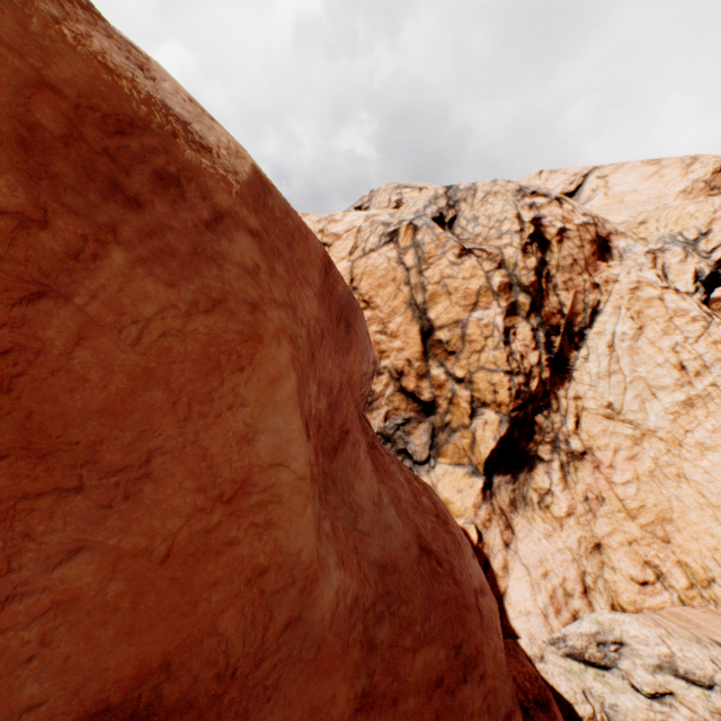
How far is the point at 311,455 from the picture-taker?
2.41 m

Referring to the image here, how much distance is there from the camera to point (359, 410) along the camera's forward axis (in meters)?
4.52

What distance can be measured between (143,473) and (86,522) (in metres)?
0.23

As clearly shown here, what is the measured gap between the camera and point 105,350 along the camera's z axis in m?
1.32

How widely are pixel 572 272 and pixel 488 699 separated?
22.6 metres

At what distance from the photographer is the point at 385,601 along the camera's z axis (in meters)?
3.00

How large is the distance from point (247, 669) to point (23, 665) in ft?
3.28

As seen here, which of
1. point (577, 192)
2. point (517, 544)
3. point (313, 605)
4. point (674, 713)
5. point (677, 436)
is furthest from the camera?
point (577, 192)

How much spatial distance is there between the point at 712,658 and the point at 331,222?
90.6 feet

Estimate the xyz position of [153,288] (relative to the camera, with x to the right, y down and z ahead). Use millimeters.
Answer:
(-819, -283, 1428)

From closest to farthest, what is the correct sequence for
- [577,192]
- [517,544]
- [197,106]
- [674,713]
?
1. [197,106]
2. [674,713]
3. [517,544]
4. [577,192]

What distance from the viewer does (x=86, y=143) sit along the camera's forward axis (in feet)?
4.43

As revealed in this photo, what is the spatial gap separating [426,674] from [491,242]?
69.8 feet

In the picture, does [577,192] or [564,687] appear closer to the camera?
[564,687]

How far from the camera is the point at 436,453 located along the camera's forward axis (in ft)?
69.6

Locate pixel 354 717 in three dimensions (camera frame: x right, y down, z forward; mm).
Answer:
(-42, 2420, 2447)

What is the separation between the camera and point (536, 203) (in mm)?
21219

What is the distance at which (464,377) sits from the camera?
1991cm

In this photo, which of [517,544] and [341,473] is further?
[517,544]

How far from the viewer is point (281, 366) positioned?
2008mm

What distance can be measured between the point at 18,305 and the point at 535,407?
21225mm

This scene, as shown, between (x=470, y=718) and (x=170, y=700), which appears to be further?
(x=470, y=718)

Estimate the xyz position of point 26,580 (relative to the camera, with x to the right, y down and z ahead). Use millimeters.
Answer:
(-1117, 736, 1205)
